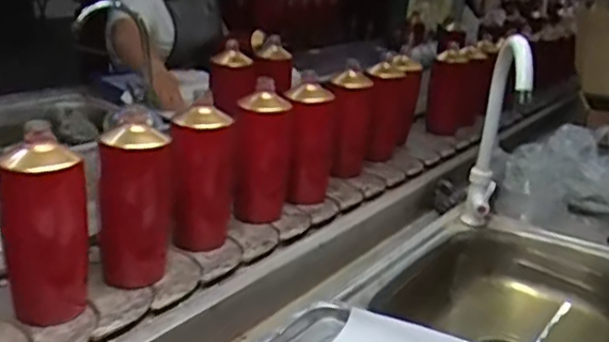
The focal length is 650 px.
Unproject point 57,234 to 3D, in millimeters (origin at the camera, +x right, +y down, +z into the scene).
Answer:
(-248, 64, 650)

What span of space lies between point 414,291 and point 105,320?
484 millimetres

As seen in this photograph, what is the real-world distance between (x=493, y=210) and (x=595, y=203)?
6.55 inches

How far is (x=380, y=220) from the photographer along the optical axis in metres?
0.945

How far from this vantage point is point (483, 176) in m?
0.943

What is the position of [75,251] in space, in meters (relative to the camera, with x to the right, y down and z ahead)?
(-0.235, 0.083, 0.665)

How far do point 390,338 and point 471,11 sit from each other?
140.5cm

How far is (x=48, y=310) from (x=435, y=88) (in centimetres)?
91.6

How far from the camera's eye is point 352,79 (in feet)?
3.365

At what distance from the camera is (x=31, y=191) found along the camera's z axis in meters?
0.626

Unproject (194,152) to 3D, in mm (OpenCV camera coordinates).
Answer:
(-135, -23, 797)

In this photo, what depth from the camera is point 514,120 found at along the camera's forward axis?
4.612 feet

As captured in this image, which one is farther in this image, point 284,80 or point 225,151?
point 284,80

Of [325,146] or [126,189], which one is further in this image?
[325,146]

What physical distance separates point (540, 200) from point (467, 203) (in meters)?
0.134

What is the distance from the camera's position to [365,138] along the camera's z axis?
3.573 ft

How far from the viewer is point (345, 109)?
3.253 ft

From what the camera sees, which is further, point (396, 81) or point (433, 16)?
point (433, 16)

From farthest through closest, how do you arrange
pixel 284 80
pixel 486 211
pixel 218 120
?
pixel 284 80 > pixel 486 211 > pixel 218 120

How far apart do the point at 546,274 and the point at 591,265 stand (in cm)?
6.8

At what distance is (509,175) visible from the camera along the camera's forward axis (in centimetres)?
102.0

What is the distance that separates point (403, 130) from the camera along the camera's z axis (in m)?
1.205

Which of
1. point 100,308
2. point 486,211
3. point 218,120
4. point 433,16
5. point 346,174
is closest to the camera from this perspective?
point 100,308
